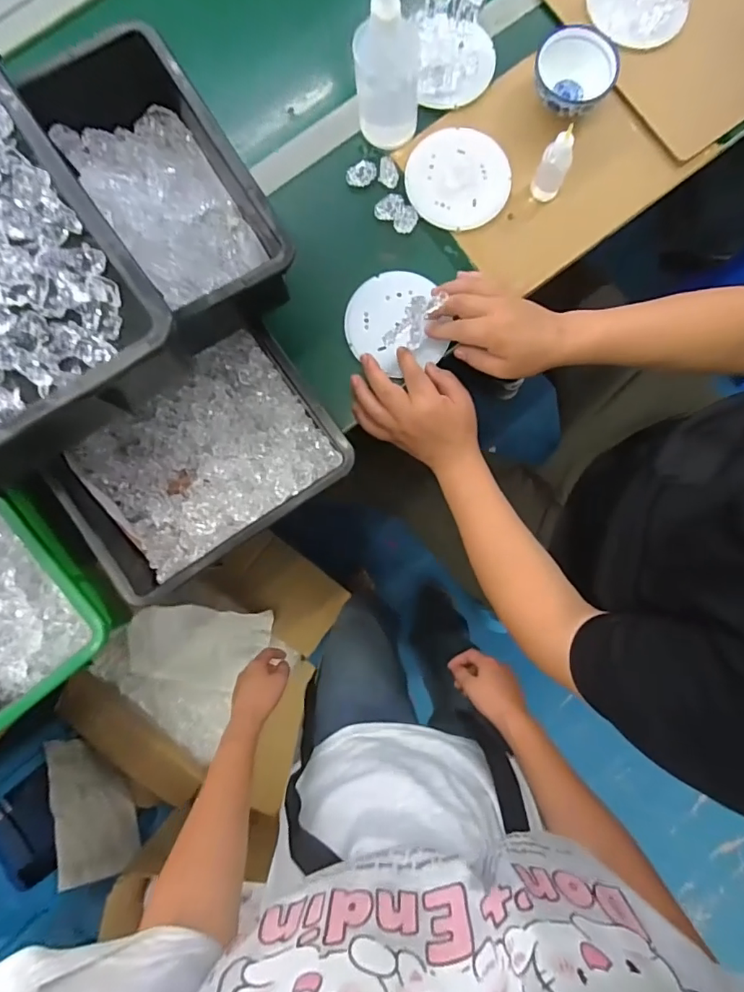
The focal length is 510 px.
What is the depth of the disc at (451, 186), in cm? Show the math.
Opposite edges: (404, 179), (511, 179)
Real span ≈ 13.7 cm
Span in the image = 511 − 404 = 107 px
Distance from the camera = focal length × real span / span in the image = 510 × 13.7 / 107 = 65.3 cm
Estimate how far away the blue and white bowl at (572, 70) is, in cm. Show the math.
Opposite edges: (575, 25), (575, 116)
Real span ≈ 11.5 cm
Span in the image = 116 − 25 = 91 px
Distance from the camera = focal length × real span / span in the image = 510 × 11.5 / 91 = 64.5 cm
